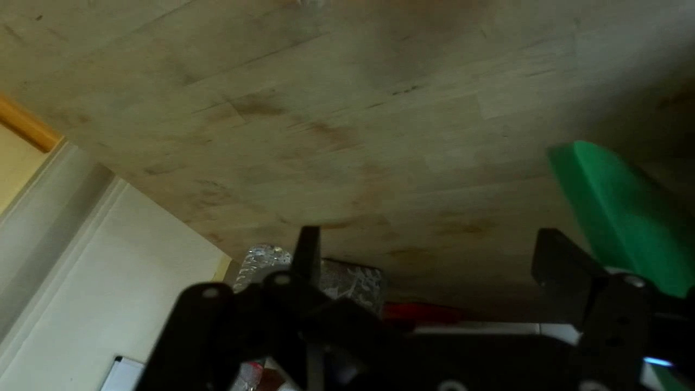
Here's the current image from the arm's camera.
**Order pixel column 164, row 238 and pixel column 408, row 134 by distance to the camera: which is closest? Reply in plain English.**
Of pixel column 164, row 238 and pixel column 408, row 134, the shallower in depth is pixel column 408, row 134.

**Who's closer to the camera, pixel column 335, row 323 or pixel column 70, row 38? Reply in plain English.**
Of pixel column 335, row 323 and pixel column 70, row 38, the camera is closer to pixel column 335, row 323.

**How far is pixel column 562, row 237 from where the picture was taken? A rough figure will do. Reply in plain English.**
The depth of pixel column 562, row 237 is 0.15 meters.

